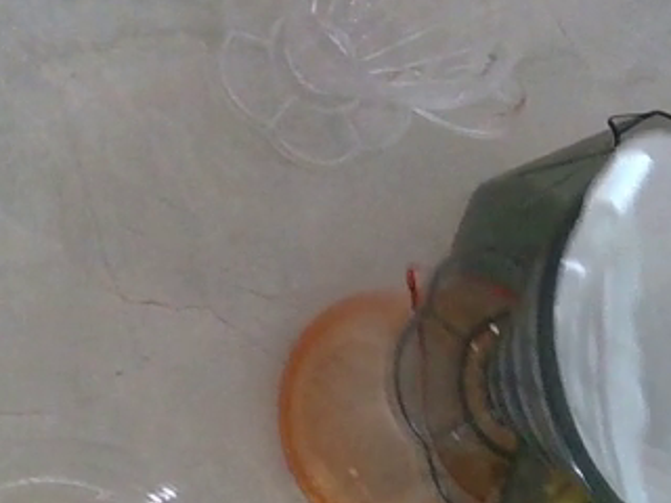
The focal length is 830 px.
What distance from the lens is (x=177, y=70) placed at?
13.57 inches

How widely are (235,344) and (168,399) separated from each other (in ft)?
0.116

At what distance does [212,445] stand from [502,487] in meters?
0.123

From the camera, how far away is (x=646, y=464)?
186 mm

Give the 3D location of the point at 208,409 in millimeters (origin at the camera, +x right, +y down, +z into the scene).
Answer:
(-49, 62, 315)

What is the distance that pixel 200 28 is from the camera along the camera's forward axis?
354 millimetres

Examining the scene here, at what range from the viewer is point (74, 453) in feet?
0.943

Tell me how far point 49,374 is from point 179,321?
0.175 feet

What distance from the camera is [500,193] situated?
37.5 cm

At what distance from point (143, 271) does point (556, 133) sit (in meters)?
0.234

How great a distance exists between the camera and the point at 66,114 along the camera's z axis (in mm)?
318

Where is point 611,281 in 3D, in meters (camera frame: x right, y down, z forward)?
(0.064, 0.007, 0.193)

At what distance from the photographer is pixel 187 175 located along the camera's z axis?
0.335 m

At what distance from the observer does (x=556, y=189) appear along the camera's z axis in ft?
1.094

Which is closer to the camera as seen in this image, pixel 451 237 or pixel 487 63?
pixel 451 237

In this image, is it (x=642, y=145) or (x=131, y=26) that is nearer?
(x=642, y=145)

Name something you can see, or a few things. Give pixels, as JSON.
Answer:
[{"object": "dripper", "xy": [489, 256]}]

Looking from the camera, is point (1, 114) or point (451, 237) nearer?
point (1, 114)
